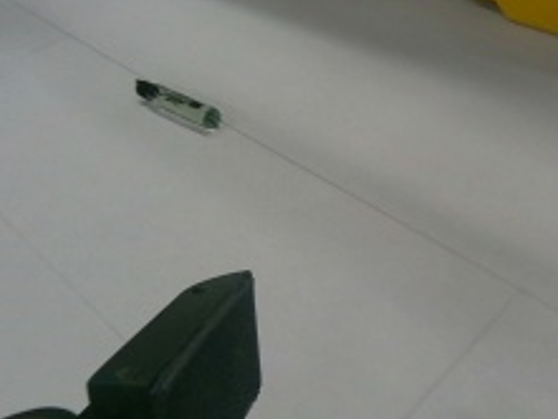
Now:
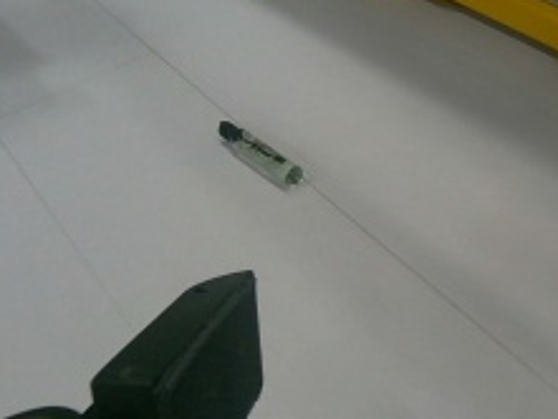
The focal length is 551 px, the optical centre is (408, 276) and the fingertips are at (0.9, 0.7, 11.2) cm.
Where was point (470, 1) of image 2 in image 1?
out of view
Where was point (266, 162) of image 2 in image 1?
[184, 112]
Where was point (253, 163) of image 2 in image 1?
[173, 115]
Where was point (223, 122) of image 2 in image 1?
[139, 82]
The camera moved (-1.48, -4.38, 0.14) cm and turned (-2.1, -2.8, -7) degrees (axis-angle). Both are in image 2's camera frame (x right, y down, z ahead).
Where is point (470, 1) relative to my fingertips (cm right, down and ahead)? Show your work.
Same point in image 1: out of view, so can't triangulate
Estimated depth ≈ 30.8 cm
Right of the camera = (x − centre x) × depth / focal length = (470 − 408) × 30.8 / 551 = 3.5 cm
Down from the camera = (y − centre y) × depth / focal length = (1 − 276) × 30.8 / 551 = -15.4 cm
Offset = (right, down, depth) − fingertips = (3.5, -15.4, 30.8) − (0.9, 0.7, 11.2) = (2.6, -16.1, 19.6) cm
Between the fingers? no
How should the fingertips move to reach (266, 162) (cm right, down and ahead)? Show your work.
Same point in image 1: (184, 112)
Lens distortion: small
Without the rotation = (184, 112) rotated by (2.1, 2.8, 7) degrees = (235, 68)
Shift in y = 68 − 162 = -94 px
Pixels from centre = 68 − 276 = -208 px
Depth = (focal length × move down − pixels from centre × move ahead) / shift = (551 × (-4.38) − (-208) × 0.14) / (-94) = (-2413.38 − (-29.12)) / (-94) = -2384.26 / (-94) = 25.4 cm
Right of the camera = (x − centre x) × depth / focal length = (266 − 408) × 25.4 / 551 = -6.5 cm
Down from the camera = (y − centre y) × depth / focal length = (162 − 276) × 25.4 / 551 = -5.3 cm
Offset = (right, down, depth) − fingertips = (-6.5, -5.3, 25.4) − (0.9, 0.7, 11.2) = (-7.4, -6.0, 14.2) cm
Between the fingers? no
